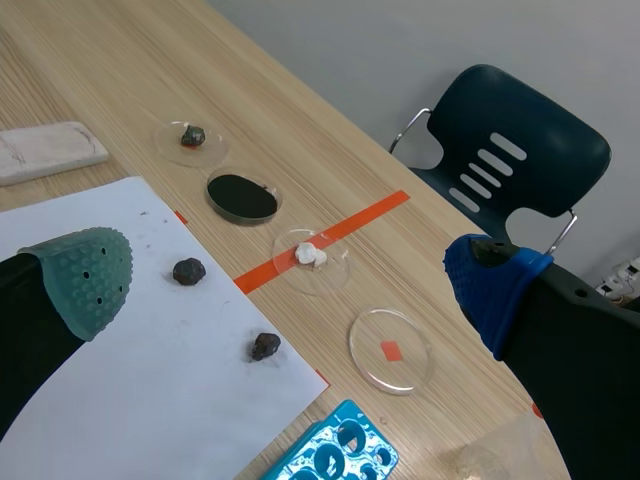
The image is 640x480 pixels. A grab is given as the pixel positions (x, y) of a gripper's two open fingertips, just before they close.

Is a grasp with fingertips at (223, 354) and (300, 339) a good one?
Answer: Yes

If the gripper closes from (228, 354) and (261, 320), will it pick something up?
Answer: No

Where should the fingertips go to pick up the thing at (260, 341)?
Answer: [[242, 338], [285, 361]]

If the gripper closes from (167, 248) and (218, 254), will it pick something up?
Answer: No

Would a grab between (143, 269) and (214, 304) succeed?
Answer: No

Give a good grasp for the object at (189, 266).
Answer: [[162, 270], [215, 278]]

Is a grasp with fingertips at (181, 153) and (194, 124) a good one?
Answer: Yes

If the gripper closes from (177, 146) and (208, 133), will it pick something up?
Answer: Yes

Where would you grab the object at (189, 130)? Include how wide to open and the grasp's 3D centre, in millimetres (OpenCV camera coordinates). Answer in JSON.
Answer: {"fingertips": [[173, 135], [211, 143]], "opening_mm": 46, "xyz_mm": [-168, -124, 493]}

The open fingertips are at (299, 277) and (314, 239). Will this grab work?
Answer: Yes

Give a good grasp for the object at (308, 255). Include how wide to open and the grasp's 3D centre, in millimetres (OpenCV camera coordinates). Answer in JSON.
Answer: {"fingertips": [[295, 243], [324, 269]], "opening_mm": 44, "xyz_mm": [-18, 21, 433]}

